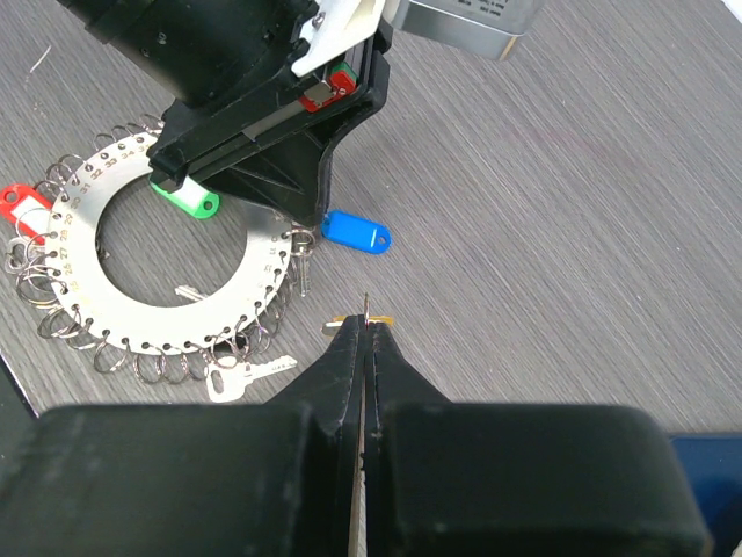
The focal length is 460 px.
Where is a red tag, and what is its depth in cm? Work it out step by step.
Location: (21, 202)
Edges: (13, 223), (38, 193)
Apparent span = √((38 - 13)² + (223 - 193)²) = 39 px
Physical span ≈ 2.2 cm
Depth = focal length · physical span / apparent span = 460 · 2.2 / 39 = 25.9 cm
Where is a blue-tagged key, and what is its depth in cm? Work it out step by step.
Location: (351, 231)
Edges: (352, 247), (361, 219)
Apparent span = √((361 - 352)² + (247 - 219)²) = 29 px
Physical span ≈ 2.0 cm
Depth = focal length · physical span / apparent span = 460 · 2.0 / 29 = 31.7 cm
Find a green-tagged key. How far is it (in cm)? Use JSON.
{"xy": [199, 202], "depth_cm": 27.4}
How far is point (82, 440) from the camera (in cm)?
3.3
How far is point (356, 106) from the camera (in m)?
0.16
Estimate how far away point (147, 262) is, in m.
0.27
